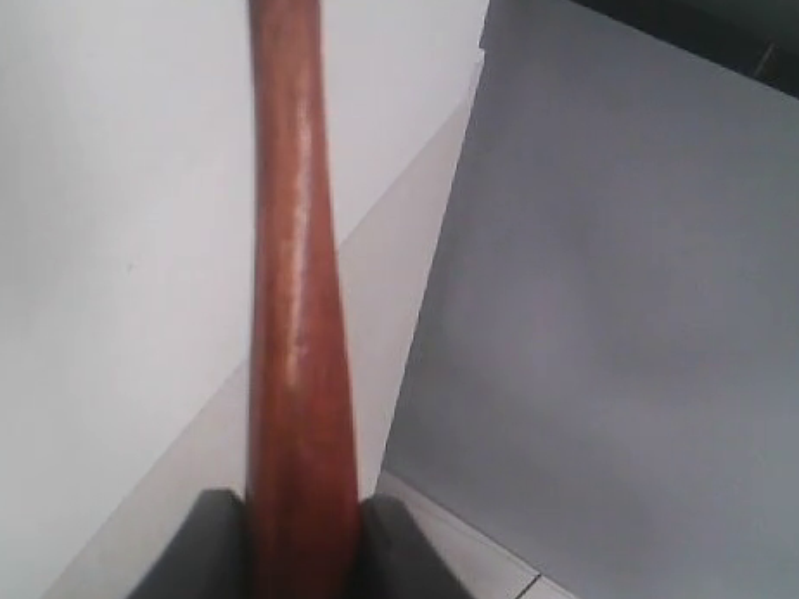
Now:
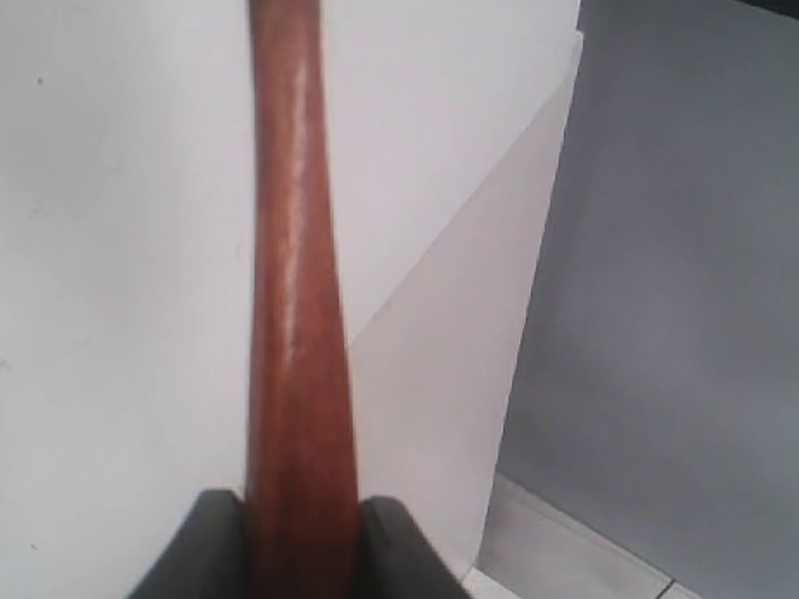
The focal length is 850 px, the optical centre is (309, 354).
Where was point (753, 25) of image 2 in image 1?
[642, 52]
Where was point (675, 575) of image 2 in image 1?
[542, 569]
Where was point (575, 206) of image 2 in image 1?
[467, 214]
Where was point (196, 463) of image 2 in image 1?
[77, 485]
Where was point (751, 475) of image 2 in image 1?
[617, 477]
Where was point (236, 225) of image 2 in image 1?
[130, 242]
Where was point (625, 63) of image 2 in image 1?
[521, 78]
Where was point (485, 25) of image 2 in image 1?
[393, 41]
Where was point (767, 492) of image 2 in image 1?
[630, 494]
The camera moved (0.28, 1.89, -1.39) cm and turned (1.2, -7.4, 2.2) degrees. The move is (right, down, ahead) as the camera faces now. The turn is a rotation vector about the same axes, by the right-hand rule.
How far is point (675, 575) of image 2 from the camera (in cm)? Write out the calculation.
Same point in image 1: (542, 569)
Lens distortion: small
Corrected for the turn = (542, 569) rotated by (-1.2, 7.4, -2.2) degrees = (676, 587)
Parallax in y = 587 - 575 = 12 px
Pixels from centre = 587 - 354 = 233 px
Depth = (focal length × move down - pixels from centre × move ahead) / parallax = (850 × 1.89 - 233 × (-1.39)) / 12 = (1606.5 - (-323.87)) / 12 = 1930.37 / 12 = 160.9 cm
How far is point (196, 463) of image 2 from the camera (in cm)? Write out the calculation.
Same point in image 1: (77, 485)
Lens distortion: small
Corrected for the turn = (77, 485) rotated by (-1.2, 7.4, -2.2) degrees = (196, 506)
Parallax in y = 506 - 463 = 43 px
Pixels from centre = 506 - 354 = 152 px
Depth = (focal length × move down - pixels from centre × move ahead) / parallax = (850 × 1.89 - 152 × (-1.39)) / 43 = (1606.5 - (-211.28)) / 43 = 1817.78 / 43 = 42.3 cm
